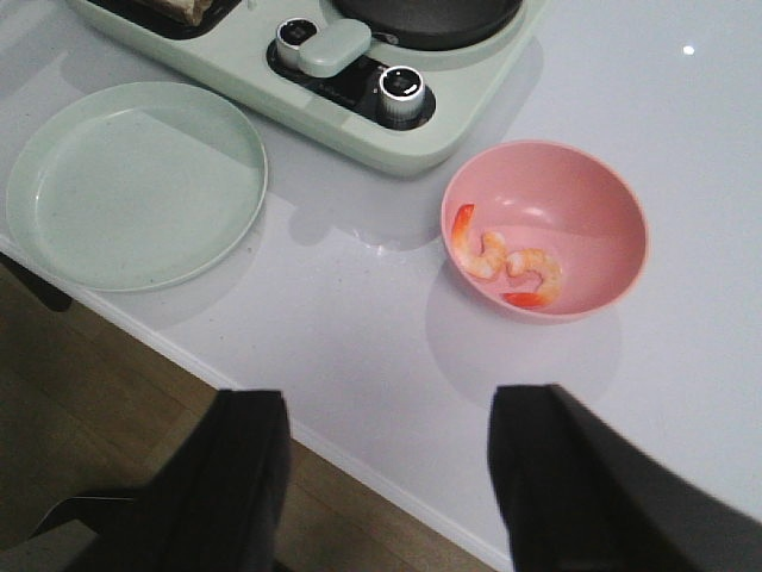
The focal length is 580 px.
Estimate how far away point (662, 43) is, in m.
0.532
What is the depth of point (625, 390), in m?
0.394
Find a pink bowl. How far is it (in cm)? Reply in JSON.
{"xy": [543, 193], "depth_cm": 42.6}
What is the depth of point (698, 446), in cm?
37.9
